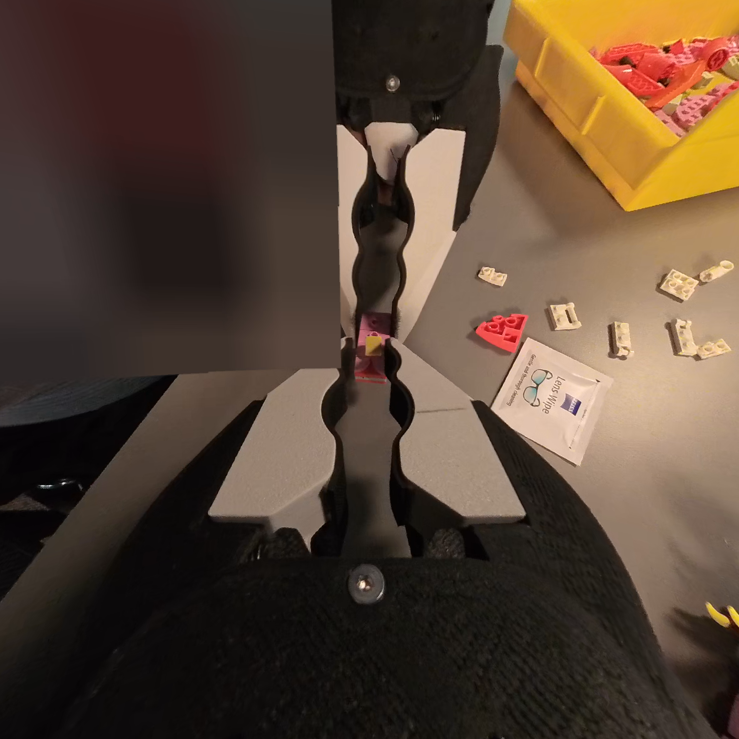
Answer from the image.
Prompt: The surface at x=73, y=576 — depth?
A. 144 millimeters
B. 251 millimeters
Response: A

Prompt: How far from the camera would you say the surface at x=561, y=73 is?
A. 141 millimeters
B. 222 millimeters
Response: B

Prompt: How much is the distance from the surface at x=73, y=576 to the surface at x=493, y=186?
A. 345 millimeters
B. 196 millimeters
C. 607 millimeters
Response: A

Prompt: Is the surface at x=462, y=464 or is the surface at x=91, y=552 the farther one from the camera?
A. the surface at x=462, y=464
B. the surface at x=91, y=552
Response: B

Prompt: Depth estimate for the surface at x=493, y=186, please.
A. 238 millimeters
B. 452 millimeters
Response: A

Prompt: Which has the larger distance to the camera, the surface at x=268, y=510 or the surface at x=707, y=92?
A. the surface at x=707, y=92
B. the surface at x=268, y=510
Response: A

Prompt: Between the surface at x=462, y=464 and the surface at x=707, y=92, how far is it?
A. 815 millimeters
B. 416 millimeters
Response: B

